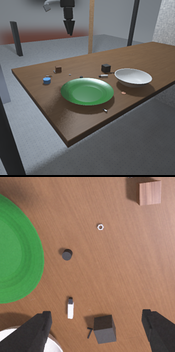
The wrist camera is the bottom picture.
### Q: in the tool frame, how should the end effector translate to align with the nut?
0.009m to the right, 0.019m up

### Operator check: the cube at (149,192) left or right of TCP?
right

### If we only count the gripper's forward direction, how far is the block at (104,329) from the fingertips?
0.183m

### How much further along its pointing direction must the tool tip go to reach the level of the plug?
0.213m

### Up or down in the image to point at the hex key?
down

